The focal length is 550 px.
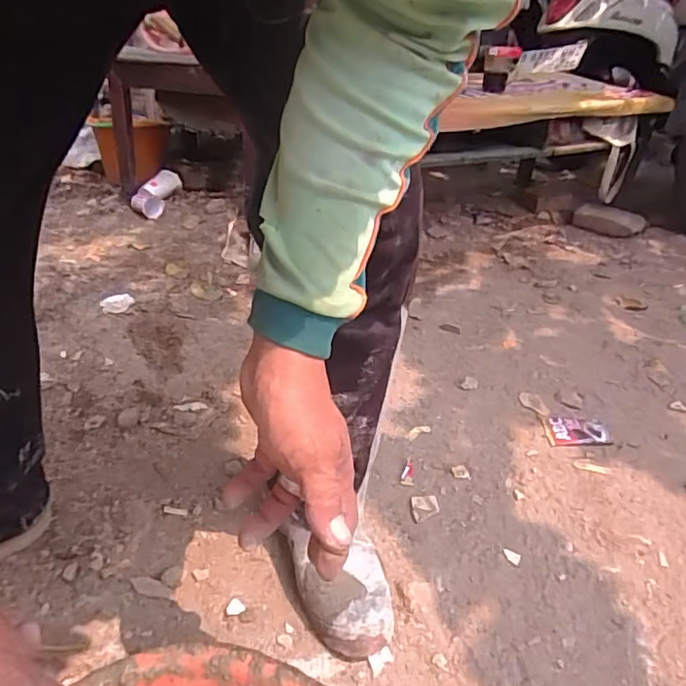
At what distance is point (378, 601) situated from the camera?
2.028 feet

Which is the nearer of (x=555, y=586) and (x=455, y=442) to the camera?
(x=555, y=586)

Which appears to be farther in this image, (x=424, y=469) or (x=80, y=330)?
(x=80, y=330)

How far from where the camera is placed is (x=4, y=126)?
1.498 feet

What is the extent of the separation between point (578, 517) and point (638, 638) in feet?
0.576

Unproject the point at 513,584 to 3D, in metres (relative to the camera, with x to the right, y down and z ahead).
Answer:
(0.217, 0.308, 0.704)

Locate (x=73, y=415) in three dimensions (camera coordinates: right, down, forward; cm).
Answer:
(-46.0, 12.3, 94.1)

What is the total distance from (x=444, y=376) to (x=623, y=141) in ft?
3.838

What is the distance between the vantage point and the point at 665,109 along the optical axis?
5.695ft

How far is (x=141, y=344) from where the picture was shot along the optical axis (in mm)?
1119

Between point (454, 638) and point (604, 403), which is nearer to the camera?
point (454, 638)

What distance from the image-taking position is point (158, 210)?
1.751m

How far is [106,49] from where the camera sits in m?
0.490

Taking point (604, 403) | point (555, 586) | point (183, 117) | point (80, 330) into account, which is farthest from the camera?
point (183, 117)

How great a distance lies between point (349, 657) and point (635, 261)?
147.4cm

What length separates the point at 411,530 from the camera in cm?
76.6

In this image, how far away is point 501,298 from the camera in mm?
1394

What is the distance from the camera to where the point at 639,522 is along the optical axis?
784 millimetres

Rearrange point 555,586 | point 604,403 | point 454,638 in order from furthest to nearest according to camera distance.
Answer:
point 604,403 > point 555,586 > point 454,638

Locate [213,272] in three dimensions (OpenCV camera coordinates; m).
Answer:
(-0.327, -0.179, 1.397)

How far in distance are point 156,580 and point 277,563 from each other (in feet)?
0.485

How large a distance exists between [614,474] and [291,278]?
0.749 m

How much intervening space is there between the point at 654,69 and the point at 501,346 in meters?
1.780
